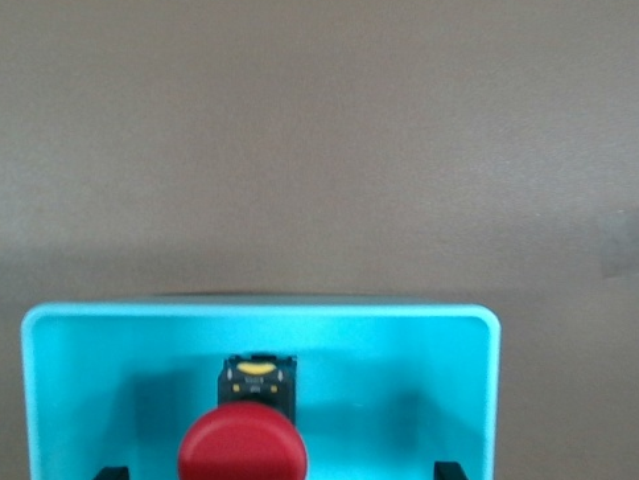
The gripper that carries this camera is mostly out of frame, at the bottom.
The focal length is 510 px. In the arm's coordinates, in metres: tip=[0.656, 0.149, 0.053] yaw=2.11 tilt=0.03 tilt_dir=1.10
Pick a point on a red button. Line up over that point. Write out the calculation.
Red button: pixel (243, 462)
Where the gripper would land: (284, 475)
Gap right in the image ~ -0.010 m
Gap up in the image ~ 0.014 m
Image right, in the arm's axes = (cos(yaw), sin(yaw)) = (cos(2.11), sin(2.11)) = (-0.513, 0.858)
Image up, in the arm's axes = (-sin(yaw), cos(yaw)) = (-0.858, -0.513)
Move = gap right * image right + gap up * image up = -0.010 * (-0.513, 0.858) + 0.014 * (-0.858, -0.513) = (-0.007, -0.016) m
Goal = tip + move = (0.656, 0.149) + (-0.007, -0.016) = (0.649, 0.133) m
Length of the move = sqrt((-0.007)**2 + (-0.016)**2) = 0.017 m
Already lined up (within 0.02 m)? 0.017 < 0.02, so yes
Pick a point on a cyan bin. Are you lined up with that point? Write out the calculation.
Cyan bin: pixel (64, 382)
Where the gripper would land: (284, 475)
Gap right in the image ~ -0.071 m
Gap up in the image ~ 0.031 m
Image right, in the arm's axes = (cos(yaw), sin(yaw)) = (cos(2.11), sin(2.11)) = (-0.513, 0.858)
Image up, in the arm's axes = (-sin(yaw), cos(yaw)) = (-0.858, -0.513)
Move = gap right * image right + gap up * image up = -0.071 * (-0.513, 0.858) + 0.031 * (-0.858, -0.513) = (0.010, -0.077) m
Goal = tip + move = (0.656, 0.149) + (0.010, -0.077) = (0.666, 0.072) m
Length of the move = sqrt(0.010**2 + (-0.077)**2) = 0.078 m
Lined up (within 0.02 m)? 0.078 >= 0.02, so no
